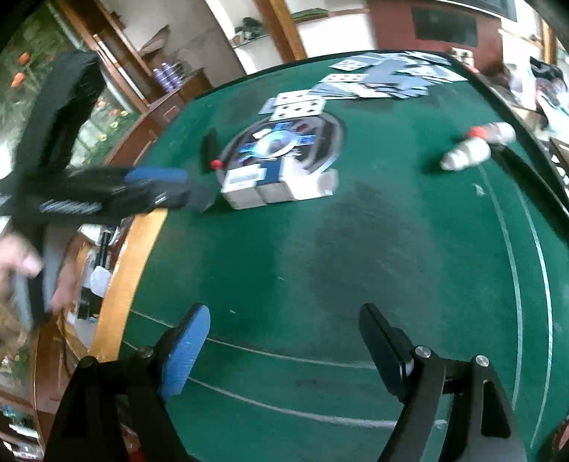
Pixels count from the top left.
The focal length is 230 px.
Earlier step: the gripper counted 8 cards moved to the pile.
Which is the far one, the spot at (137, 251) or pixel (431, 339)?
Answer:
spot at (137, 251)
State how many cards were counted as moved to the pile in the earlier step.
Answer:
In the earlier step, 8 cards were counted as moved to the pile.
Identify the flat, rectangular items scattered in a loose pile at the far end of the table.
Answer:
They are playing cards.
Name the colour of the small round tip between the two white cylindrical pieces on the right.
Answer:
The small round tip is red.
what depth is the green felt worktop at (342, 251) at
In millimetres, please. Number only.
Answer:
190
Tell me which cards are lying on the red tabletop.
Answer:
The tabletop is green, not red.
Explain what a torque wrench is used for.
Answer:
A torque wrench is used to tighten a bolt or nut to a set torque.
